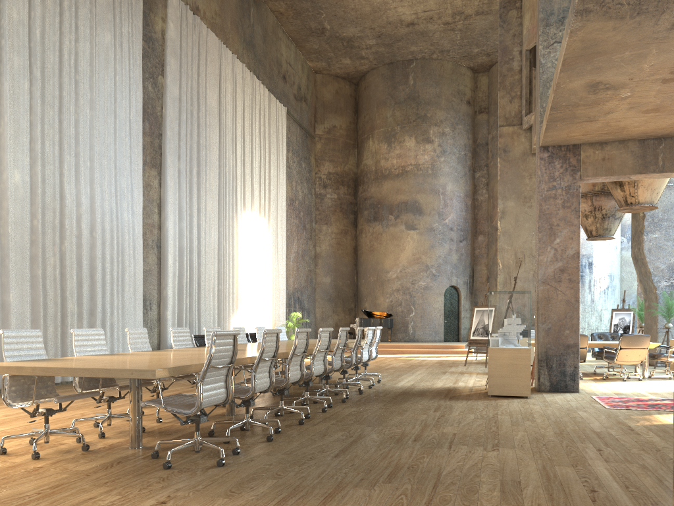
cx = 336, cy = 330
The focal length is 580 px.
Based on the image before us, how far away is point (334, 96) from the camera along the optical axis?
80.5ft

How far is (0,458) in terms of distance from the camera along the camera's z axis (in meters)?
4.61

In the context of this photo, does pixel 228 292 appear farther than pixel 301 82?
No

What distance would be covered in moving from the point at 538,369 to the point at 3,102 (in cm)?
915

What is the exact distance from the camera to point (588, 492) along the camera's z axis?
368 cm

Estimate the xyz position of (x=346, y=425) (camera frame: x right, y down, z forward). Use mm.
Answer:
(100, 994, 6079)

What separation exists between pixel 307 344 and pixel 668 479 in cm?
371

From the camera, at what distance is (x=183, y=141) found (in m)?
13.7

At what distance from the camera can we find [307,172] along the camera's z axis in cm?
2333

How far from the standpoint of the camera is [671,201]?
14.4 m

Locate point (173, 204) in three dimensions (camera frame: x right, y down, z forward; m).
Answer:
(-3.77, -2.91, 13.32)

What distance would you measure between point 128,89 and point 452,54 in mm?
15132

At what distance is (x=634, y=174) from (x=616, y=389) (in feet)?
11.1

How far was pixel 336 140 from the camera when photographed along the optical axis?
80.7 feet

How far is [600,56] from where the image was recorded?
19.7 feet

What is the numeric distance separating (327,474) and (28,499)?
1.91m

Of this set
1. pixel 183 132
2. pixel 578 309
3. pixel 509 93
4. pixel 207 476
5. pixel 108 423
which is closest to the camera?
pixel 207 476

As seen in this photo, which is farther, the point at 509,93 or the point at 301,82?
the point at 301,82

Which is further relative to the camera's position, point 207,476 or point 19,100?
point 19,100

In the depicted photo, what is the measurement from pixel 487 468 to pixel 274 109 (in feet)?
57.6

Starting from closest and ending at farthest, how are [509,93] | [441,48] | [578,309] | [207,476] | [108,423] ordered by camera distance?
[207,476] → [108,423] → [578,309] → [509,93] → [441,48]

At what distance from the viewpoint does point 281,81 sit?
67.0 ft

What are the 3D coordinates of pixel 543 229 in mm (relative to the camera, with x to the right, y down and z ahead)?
(3245, -1598, 9096)
